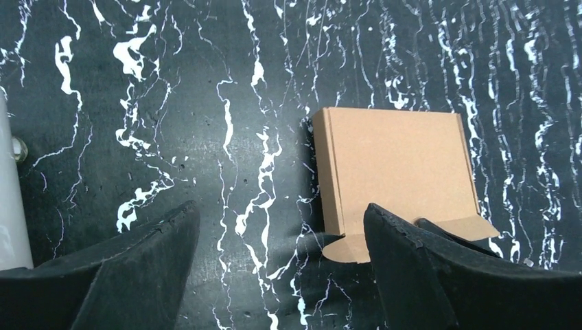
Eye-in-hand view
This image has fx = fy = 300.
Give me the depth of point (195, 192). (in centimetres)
29.1 cm.
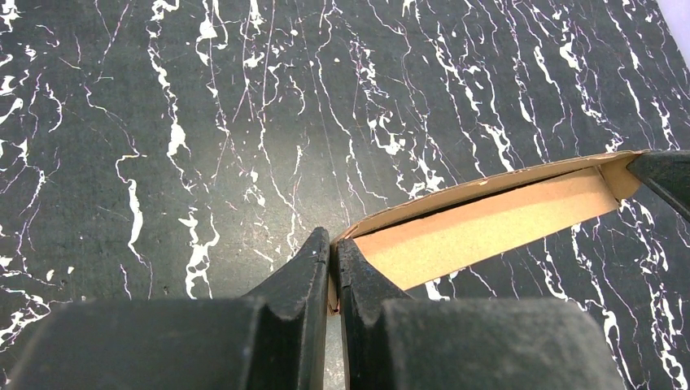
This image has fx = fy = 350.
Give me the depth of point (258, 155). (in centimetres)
29.8 cm.
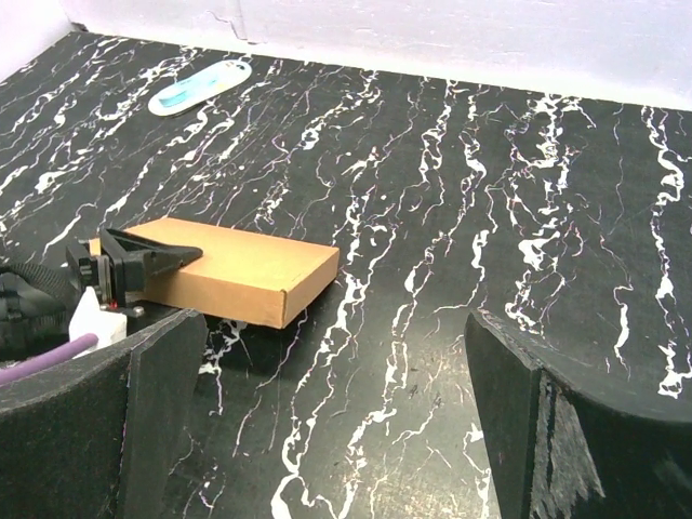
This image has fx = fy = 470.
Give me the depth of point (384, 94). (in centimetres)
66.9 cm.
